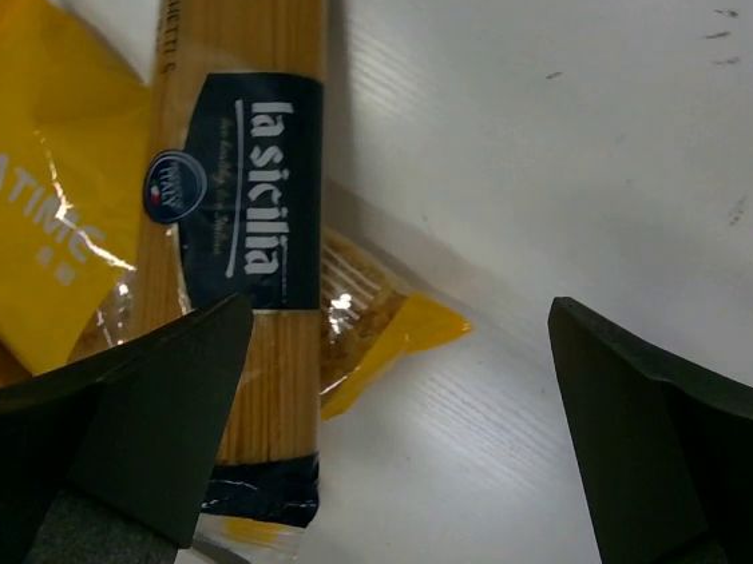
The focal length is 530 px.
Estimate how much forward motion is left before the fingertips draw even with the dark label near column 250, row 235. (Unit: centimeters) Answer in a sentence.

The approach-axis offset between the TCP and the dark label near column 250, row 235 is 6.3cm.

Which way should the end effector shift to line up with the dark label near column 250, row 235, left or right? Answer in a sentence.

For alignment with the dark label near column 250, row 235, the direction of travel is left.

